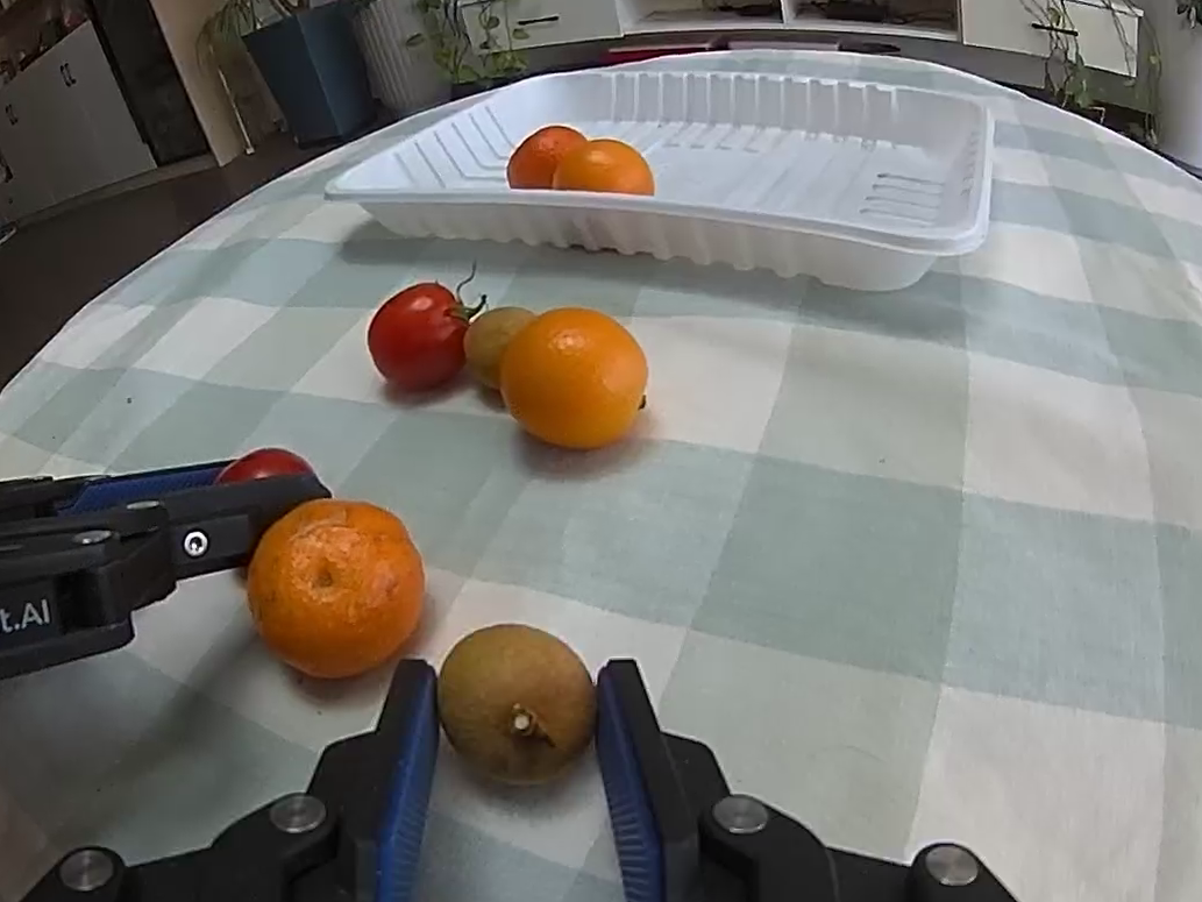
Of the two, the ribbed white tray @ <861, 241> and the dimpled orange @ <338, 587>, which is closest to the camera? the dimpled orange
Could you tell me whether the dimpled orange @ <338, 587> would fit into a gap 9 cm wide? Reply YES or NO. YES
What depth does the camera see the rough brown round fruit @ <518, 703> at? 10.5 cm
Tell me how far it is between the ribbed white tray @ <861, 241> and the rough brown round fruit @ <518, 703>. 15.5 cm
